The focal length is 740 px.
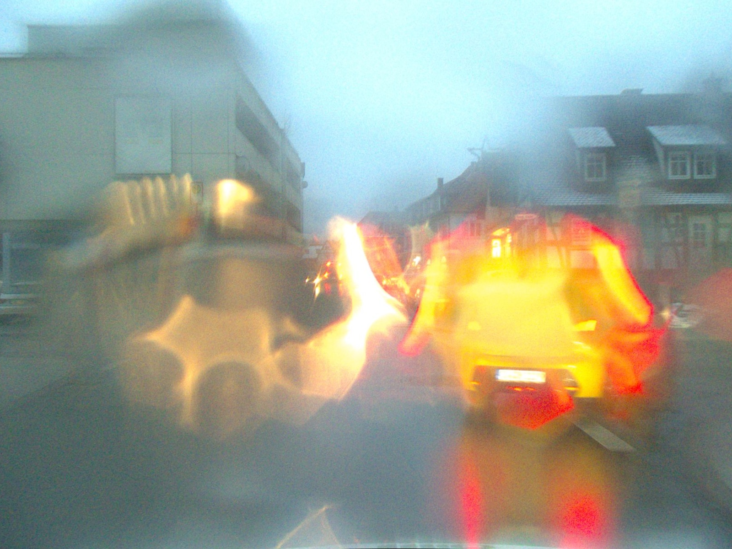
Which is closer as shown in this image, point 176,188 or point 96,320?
point 96,320

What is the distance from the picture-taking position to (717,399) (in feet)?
27.9

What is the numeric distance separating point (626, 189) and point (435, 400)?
12.9 m

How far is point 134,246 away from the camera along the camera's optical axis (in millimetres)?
34994

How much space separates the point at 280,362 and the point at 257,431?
561 centimetres

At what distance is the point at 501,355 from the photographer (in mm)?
7639

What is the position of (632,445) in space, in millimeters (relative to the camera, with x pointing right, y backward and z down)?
(2446, -6683, 1497)

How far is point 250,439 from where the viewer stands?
700 cm

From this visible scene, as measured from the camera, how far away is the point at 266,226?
44.7 m

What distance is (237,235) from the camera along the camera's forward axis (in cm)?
3672

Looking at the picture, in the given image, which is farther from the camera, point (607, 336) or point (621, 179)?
point (621, 179)

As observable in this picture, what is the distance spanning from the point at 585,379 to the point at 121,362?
69.3 feet

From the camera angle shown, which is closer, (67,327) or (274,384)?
(274,384)

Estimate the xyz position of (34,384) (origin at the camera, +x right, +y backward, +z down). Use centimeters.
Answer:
(-483, -1099, 153)

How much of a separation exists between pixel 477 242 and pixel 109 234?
46.2 metres

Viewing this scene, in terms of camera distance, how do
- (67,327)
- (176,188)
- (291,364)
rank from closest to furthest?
(291,364), (67,327), (176,188)

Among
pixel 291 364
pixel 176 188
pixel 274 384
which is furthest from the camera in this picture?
pixel 176 188

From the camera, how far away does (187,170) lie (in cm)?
3621

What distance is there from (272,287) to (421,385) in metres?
36.3

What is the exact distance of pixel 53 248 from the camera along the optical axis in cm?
3643

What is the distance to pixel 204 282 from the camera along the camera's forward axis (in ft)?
101

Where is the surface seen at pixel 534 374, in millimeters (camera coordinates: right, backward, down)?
(1711, -7463, 965)

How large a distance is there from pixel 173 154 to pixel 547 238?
1853 centimetres
